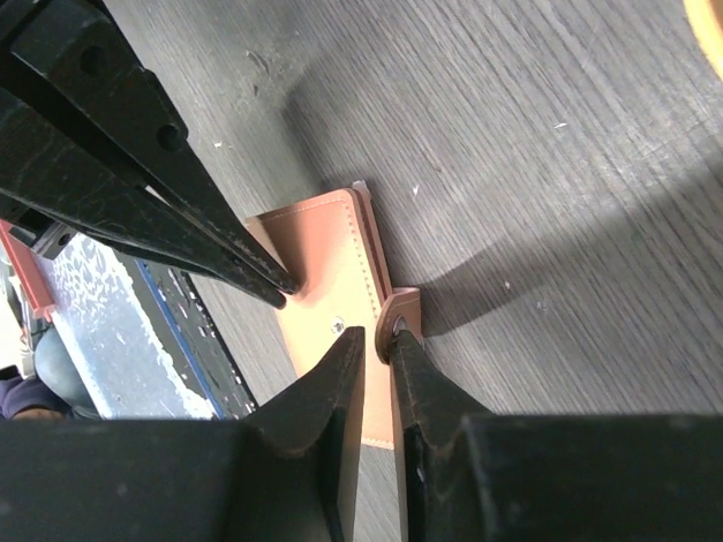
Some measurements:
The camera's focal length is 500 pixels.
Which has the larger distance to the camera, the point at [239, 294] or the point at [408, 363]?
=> point at [239, 294]
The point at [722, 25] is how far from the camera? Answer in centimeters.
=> 6.4
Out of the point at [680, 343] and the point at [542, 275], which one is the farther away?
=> point at [542, 275]
